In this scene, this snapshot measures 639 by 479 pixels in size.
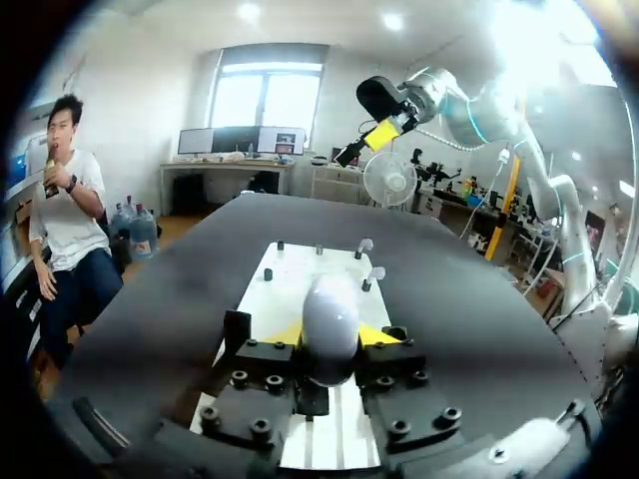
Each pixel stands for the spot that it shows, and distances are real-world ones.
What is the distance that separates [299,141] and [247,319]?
96.17 inches

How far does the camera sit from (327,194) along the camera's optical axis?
2514 millimetres

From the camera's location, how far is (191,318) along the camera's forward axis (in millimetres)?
169

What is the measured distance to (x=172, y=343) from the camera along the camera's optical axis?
13.5cm

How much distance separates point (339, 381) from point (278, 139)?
8.337ft

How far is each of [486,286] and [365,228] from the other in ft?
0.98

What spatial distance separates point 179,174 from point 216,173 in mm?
572

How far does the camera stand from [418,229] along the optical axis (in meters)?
0.54

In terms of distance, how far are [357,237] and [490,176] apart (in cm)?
337.3

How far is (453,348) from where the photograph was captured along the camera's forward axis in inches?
6.93

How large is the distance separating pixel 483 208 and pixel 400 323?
2.06m

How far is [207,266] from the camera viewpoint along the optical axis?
0.827 ft

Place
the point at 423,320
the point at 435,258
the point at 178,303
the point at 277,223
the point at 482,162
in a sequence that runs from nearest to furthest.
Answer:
the point at 178,303 → the point at 423,320 → the point at 435,258 → the point at 277,223 → the point at 482,162

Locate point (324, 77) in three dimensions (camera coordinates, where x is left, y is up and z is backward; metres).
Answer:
(0.052, 2.220, -2.152)

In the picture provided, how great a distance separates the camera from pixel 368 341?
0.09 metres

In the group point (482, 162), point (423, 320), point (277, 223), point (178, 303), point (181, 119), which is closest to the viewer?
point (178, 303)

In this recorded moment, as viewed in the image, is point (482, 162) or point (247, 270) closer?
point (247, 270)

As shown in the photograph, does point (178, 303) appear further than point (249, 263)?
No

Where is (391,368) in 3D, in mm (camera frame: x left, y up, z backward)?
(-25, -49, -69)

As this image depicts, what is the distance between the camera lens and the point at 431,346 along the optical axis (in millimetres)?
181

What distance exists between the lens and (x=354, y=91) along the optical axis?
7.326 ft

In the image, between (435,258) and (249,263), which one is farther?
(435,258)

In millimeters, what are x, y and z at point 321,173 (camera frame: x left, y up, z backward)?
(76, 772, -2203)
